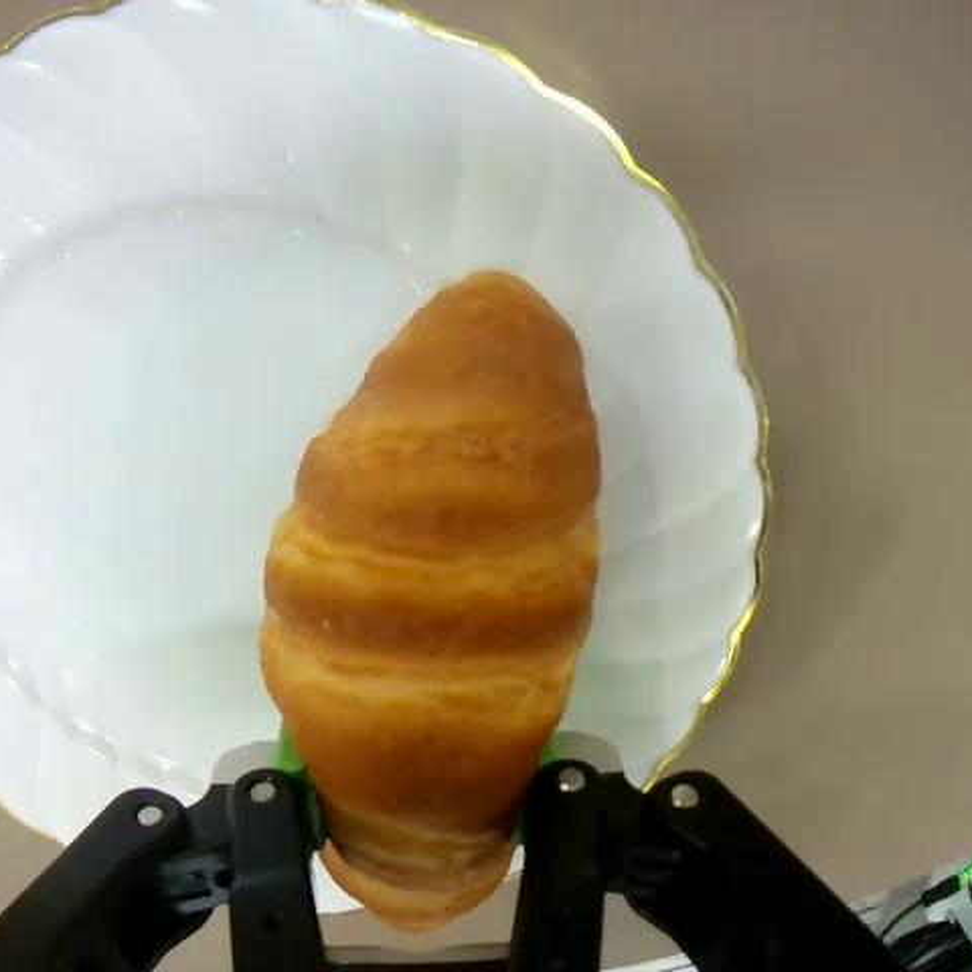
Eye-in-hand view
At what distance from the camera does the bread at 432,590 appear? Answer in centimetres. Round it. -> 10
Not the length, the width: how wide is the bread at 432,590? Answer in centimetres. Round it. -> 5
